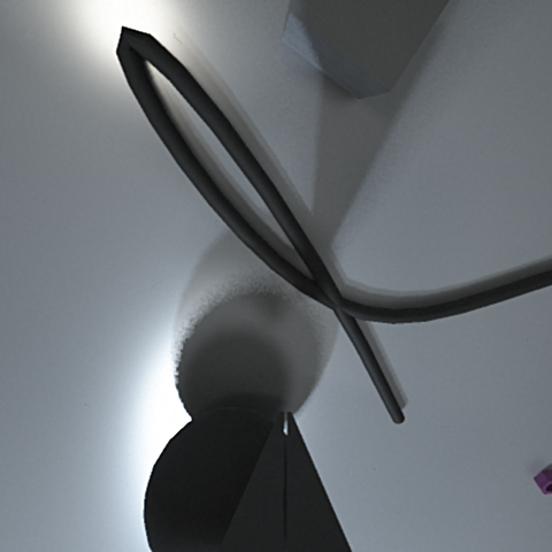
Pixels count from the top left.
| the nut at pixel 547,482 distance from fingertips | 0.19 metres |
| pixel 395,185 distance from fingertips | 0.10 metres |
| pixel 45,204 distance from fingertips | 0.12 metres |
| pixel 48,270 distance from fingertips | 0.11 metres |
